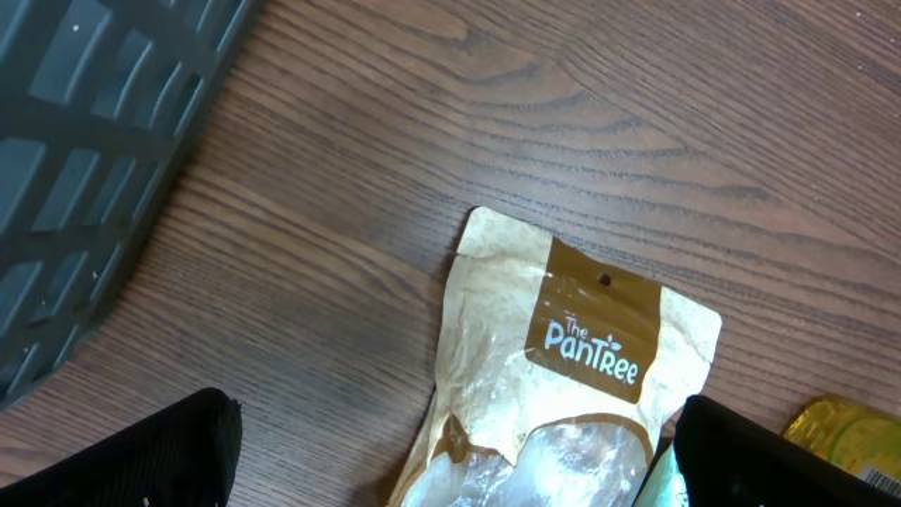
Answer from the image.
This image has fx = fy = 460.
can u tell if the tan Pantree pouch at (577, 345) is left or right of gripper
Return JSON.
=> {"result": "right"}
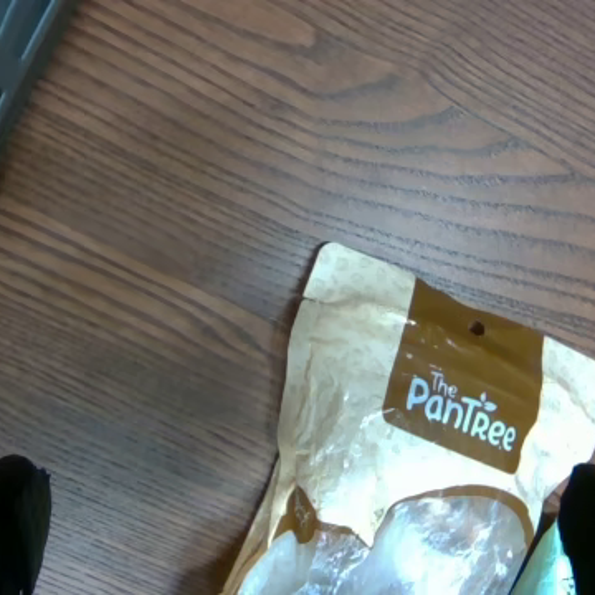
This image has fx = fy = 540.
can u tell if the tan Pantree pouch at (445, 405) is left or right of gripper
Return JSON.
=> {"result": "right"}
